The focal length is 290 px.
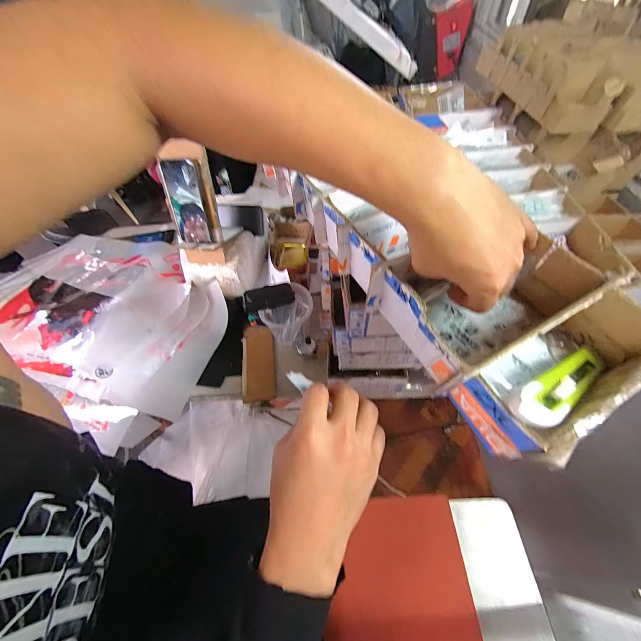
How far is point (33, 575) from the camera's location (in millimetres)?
218

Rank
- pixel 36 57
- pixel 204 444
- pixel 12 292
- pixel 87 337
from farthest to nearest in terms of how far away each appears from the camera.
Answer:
pixel 204 444, pixel 12 292, pixel 87 337, pixel 36 57

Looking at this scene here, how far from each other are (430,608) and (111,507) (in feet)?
1.24

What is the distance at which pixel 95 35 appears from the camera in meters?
0.16

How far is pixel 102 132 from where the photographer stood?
0.563 ft

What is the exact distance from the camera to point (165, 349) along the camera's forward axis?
607 mm

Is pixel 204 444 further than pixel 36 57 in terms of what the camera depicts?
Yes

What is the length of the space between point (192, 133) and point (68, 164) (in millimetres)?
81

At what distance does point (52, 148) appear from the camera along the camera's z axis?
6.38 inches

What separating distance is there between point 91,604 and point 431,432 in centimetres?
124.7

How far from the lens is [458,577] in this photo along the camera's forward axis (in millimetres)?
335

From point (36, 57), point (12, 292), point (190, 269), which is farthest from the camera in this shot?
point (12, 292)

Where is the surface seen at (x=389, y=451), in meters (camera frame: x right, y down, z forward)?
(0.309, 0.586, 1.309)

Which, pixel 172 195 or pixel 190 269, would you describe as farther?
pixel 190 269

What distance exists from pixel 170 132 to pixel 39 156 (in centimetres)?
8.2

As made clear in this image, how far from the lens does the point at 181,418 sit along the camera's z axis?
1.31 m

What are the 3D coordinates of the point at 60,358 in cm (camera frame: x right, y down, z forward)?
(-51.4, 7.5, 57.8)

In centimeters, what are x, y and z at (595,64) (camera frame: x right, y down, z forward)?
(42.7, -39.8, 45.4)

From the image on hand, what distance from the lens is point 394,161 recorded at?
185 millimetres

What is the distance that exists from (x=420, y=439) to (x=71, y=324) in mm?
1301

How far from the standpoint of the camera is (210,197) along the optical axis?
24.10 inches

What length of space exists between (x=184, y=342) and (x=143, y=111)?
20.74 inches

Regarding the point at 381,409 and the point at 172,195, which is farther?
the point at 381,409
